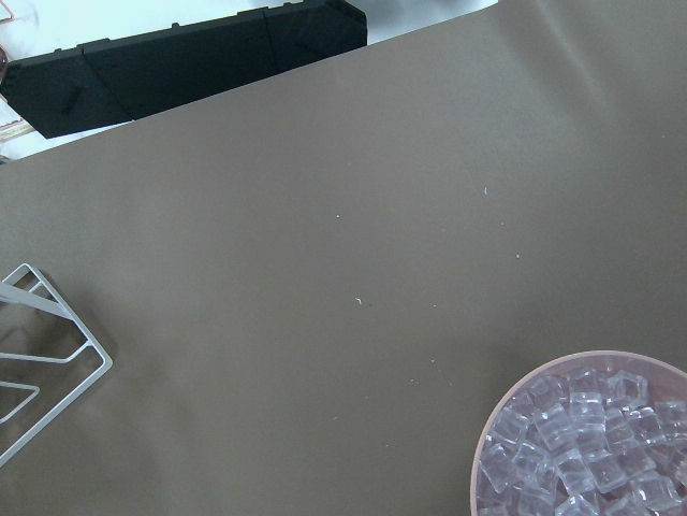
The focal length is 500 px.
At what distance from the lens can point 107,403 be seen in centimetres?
44.1

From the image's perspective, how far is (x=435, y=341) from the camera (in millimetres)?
448

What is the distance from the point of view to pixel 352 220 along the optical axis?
1.591 ft

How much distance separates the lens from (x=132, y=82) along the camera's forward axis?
1.770ft

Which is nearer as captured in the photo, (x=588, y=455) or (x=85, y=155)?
(x=588, y=455)

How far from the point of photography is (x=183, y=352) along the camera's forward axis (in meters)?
0.452

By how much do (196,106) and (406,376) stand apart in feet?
1.145

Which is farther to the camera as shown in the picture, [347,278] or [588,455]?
[347,278]

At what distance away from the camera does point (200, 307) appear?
18.26 inches

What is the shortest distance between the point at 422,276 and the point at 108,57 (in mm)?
383

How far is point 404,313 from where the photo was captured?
456mm

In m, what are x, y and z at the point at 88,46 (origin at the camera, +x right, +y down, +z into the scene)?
(-0.254, -0.212, 0.494)

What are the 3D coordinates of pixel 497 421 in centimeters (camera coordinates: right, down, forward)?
(10.9, 11.4, 35.4)

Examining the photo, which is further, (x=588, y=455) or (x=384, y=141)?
(x=384, y=141)

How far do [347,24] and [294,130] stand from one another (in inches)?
5.14

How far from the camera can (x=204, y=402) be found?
1.439 feet

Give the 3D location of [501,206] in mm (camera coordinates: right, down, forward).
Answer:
(153, -52, 484)

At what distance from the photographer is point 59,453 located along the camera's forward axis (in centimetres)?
43.0

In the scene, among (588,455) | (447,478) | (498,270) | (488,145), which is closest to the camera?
(588,455)

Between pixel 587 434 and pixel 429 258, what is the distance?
0.194 metres

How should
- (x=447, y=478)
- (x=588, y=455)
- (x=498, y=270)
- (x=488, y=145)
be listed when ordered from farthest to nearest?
(x=488, y=145), (x=498, y=270), (x=447, y=478), (x=588, y=455)

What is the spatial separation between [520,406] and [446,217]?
0.629 feet

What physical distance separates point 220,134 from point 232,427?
0.289m
